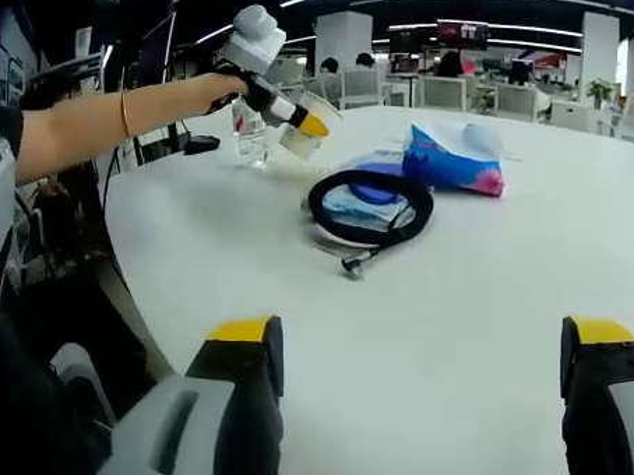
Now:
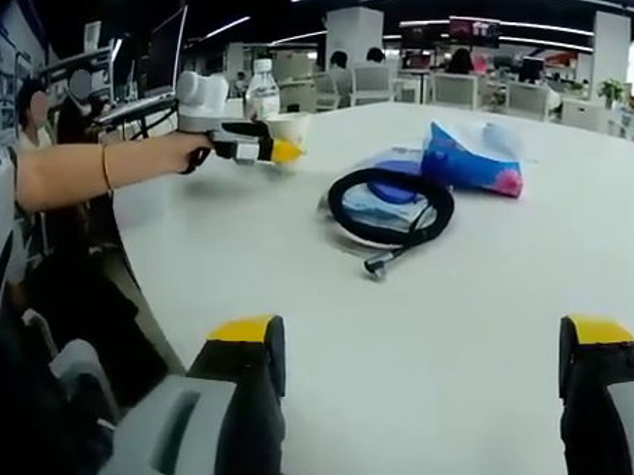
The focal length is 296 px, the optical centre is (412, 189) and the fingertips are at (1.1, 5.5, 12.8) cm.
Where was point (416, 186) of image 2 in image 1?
[397, 187]
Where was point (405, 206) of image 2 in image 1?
[385, 206]
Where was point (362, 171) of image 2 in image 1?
[343, 172]
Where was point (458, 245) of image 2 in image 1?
[439, 243]
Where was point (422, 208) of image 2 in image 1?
[401, 208]
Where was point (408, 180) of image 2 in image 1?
[389, 181]
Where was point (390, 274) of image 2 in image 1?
[367, 273]
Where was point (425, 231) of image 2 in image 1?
[402, 230]
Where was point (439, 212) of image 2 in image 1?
[418, 212]
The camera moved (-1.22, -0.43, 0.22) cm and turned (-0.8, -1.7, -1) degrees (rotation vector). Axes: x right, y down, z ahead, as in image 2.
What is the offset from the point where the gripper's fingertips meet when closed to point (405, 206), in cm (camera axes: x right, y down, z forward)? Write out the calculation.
Same point in image 1: (385, 206)
Lens distortion: too large to triangulate
Estimated depth ≈ 32.2 cm
Right of the camera = (x − centre x) × depth / focal length = (405 − 412) × 32.2 / 296 = -0.8 cm
Down from the camera = (y − centre y) × depth / focal length = (206 − 189) × 32.2 / 296 = 1.8 cm
Offset = (right, down, depth) − fingertips = (-0.8, 1.8, 32.2) − (1.1, 5.5, 12.8) = (-1.9, -3.7, 19.4) cm
Is that point where the fingertips would close? no
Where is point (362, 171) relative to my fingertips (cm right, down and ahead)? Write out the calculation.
Same point in image 1: (343, 172)
Lens distortion: small
Without the rotation = (343, 172) rotated by (0.8, 1.7, 1) degrees = (352, 167)
Shift in x = 352 − 362 = -10 px
Pixels from centre = 352 − 412 = -60 px
Depth = (focal length × move right − pixels from centre × move ahead) / shift = (296 × (-1.22) − (-60) × 0.22) / (-10) = (-361.12 − (-13.2)) / (-10) = -347.92 / (-10) = 34.8 cm
Right of the camera = (x − centre x) × depth / focal length = (362 − 412) × 34.8 / 296 = -5.9 cm
Down from the camera = (y − centre y) × depth / focal length = (171 − 189) × 34.8 / 296 = -2.1 cm
Offset = (right, down, depth) − fingertips = (-5.9, -2.1, 34.8) − (1.1, 5.5, 12.8) = (-7.0, -7.6, 22.0) cm
Is that point where the fingertips would close? no
